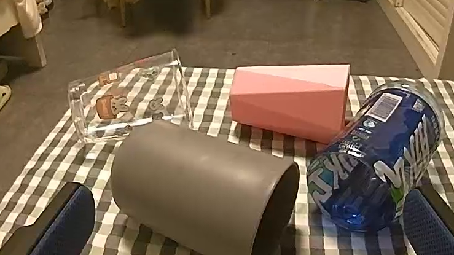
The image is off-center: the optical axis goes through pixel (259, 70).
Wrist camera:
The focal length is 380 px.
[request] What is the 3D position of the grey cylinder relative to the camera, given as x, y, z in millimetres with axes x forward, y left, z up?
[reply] 185, 13, -60
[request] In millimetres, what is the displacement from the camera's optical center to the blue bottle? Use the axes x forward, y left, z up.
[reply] 210, -67, -56
